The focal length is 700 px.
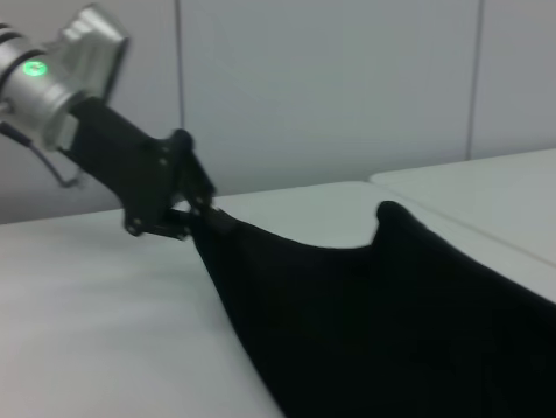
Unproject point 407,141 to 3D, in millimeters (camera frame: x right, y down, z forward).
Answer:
(170, -88, 925)

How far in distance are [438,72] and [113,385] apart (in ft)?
2.090

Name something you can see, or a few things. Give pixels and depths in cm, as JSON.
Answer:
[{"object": "black shirt", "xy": [420, 352], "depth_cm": 44.7}]

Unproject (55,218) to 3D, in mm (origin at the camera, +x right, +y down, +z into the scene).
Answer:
(-230, 10, 734)

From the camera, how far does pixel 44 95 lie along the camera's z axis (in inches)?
19.67

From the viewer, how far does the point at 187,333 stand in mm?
489

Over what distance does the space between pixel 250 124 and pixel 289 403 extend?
19.38 inches

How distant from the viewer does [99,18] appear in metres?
0.536

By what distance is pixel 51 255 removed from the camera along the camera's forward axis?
63.4 cm

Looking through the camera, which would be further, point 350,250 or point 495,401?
point 350,250

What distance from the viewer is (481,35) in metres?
0.915

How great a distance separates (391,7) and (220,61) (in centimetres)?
22.4

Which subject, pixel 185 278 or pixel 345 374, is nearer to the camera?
pixel 345 374

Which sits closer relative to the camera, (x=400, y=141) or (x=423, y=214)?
(x=423, y=214)

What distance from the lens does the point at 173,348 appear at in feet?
1.541

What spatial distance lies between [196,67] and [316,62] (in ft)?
0.486

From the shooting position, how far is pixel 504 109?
96.1cm

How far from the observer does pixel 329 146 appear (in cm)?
88.8
